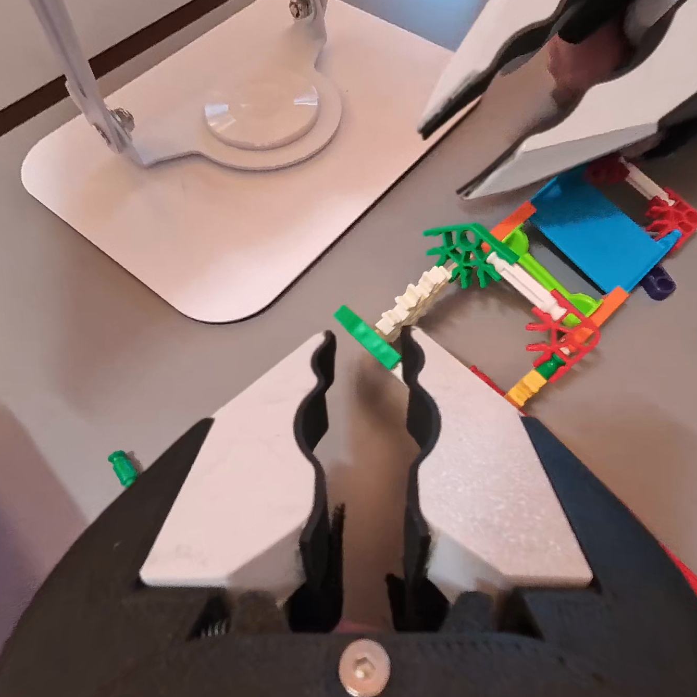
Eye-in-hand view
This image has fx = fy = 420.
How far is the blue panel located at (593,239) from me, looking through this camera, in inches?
approximately 7.4 in
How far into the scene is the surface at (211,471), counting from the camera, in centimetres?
approximately 8.0 cm
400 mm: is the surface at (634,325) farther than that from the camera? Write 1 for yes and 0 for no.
0
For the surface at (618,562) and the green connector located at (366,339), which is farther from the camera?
the green connector located at (366,339)
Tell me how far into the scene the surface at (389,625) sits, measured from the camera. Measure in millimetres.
approximately 134 mm
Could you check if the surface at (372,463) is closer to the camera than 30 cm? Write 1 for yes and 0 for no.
1
